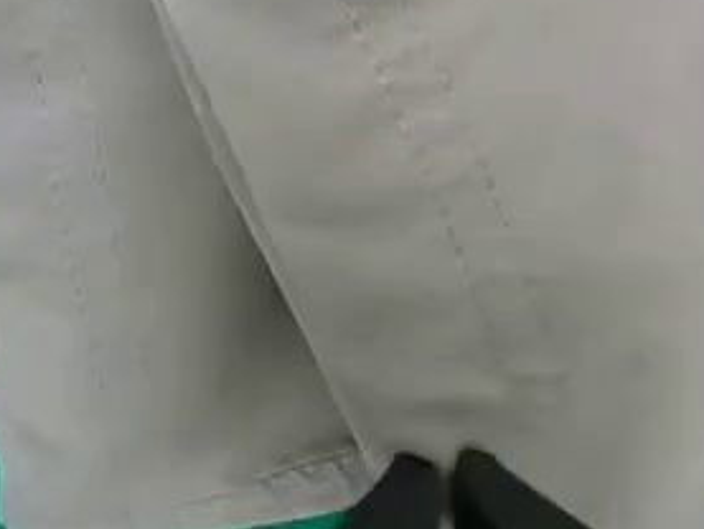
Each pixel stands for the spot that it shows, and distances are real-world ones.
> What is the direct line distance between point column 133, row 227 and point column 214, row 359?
approx. 0.025 metres
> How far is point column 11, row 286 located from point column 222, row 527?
approx. 0.056 metres
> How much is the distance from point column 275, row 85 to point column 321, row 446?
approx. 0.064 metres
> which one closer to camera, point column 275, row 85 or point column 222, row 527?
point column 275, row 85
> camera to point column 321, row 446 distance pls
approx. 0.144 metres
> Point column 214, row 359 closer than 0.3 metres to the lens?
yes
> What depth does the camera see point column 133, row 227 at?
approx. 0.129 metres
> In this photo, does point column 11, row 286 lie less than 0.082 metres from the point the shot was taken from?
no
